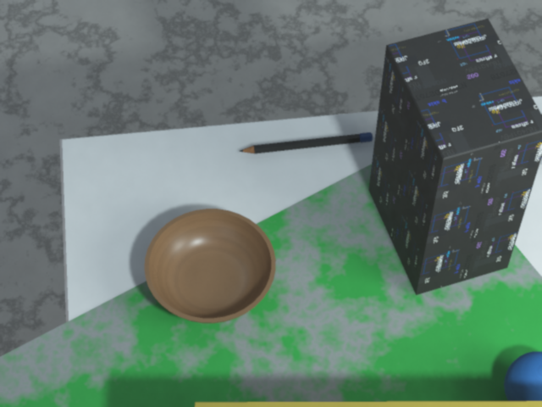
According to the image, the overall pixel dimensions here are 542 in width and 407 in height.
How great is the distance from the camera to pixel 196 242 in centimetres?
90.4

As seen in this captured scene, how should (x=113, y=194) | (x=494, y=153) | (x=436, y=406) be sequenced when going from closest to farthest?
1. (x=436, y=406)
2. (x=494, y=153)
3. (x=113, y=194)

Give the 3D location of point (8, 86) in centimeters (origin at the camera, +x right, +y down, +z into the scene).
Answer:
(-35.9, -16.0, 180.7)

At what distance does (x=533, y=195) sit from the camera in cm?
93.7

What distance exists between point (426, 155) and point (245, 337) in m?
0.18

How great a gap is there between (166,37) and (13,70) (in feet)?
0.71

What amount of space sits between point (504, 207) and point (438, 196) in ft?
0.20

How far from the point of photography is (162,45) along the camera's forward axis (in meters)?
1.85

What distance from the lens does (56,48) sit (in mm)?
1843

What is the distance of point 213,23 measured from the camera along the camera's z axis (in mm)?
1870

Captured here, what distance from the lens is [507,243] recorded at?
87.2 centimetres

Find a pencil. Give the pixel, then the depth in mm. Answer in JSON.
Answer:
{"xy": [309, 143], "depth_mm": 952}

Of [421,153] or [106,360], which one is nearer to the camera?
[421,153]

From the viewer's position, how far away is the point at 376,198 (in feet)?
3.02

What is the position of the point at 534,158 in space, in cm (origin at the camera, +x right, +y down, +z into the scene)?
(15.8, -2.7, 79.0)

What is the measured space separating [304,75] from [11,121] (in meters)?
0.40

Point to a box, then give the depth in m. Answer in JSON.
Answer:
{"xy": [453, 154], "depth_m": 0.758}

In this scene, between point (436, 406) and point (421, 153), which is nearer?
point (436, 406)

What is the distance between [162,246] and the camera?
0.89 metres
